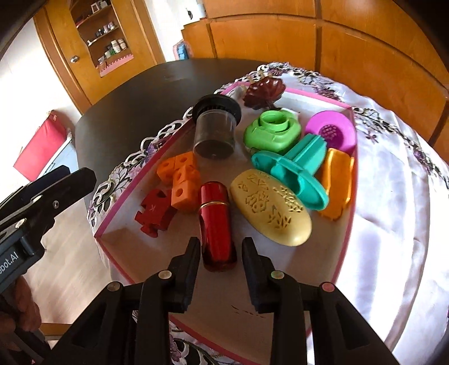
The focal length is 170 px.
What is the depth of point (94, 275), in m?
0.79
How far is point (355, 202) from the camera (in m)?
0.10
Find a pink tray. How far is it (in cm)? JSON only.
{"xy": [354, 180], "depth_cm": 11.4}
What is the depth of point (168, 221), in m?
0.15
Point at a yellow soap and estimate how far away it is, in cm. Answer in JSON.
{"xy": [271, 206], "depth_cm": 11.8}
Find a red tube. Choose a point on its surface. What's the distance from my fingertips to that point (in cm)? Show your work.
Where the fingertips would meet: pixel (222, 243), depth ≈ 12.9 cm
Red tube: pixel (217, 225), depth ≈ 12.3 cm
Forward = object depth − fingertip depth = 12.3 − 12.9 = -0.6 cm
Right of the fingertips ≈ -0.4 cm
Down from the fingertips ≈ -1.6 cm
Total distance = √(forward² + right² + down²) = √((-0.6)² + (-0.4)² + (-1.6)²) = 1.8 cm
